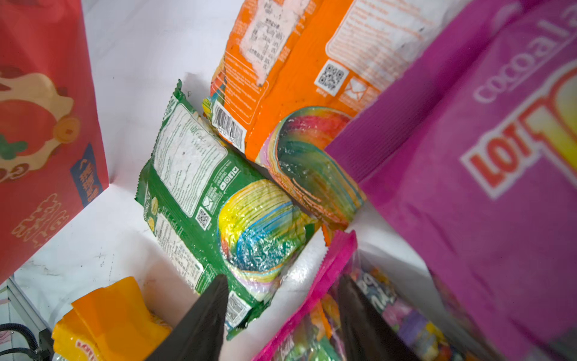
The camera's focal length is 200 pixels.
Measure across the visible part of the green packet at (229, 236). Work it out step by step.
Actual size ≈ 13.7 cm
Endpoints: (151, 155), (278, 286)
Size in pixels = √((278 - 151)² + (286 - 155)²) = 182 px
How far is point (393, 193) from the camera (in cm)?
6.2
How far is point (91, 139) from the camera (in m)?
0.17
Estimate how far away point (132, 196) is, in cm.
22.5
